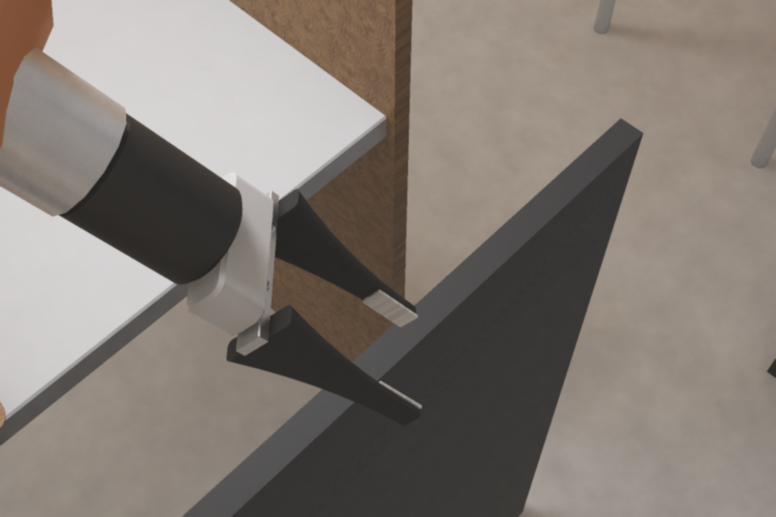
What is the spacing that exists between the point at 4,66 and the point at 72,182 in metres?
0.051

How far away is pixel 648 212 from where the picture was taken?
166.7 cm

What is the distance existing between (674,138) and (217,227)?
143.4cm

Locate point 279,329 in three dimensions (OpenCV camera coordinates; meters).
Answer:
(-0.047, 0.031, 0.453)

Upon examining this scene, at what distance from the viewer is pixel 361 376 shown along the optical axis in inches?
19.33

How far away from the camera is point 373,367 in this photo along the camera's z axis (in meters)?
0.637

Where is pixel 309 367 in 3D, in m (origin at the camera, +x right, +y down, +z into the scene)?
(-0.036, 0.050, 0.478)

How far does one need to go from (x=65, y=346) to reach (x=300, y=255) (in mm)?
370

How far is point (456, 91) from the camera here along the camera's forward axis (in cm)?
180.7

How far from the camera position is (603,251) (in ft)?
2.820

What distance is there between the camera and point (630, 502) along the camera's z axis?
1.407 m

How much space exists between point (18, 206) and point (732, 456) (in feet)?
3.332

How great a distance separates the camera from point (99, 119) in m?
0.408

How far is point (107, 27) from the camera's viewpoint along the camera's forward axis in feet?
3.311

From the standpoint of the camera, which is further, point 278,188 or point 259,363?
point 278,188

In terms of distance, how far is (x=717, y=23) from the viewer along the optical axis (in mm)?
1897

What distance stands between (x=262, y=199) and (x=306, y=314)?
98.6 centimetres

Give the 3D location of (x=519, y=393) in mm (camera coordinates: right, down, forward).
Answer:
(119, 122, 945)

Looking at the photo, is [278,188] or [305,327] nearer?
[305,327]

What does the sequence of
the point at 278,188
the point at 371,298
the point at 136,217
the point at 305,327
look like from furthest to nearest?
the point at 278,188
the point at 371,298
the point at 305,327
the point at 136,217

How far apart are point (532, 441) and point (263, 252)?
72.9cm

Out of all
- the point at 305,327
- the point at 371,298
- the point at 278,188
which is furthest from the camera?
the point at 278,188
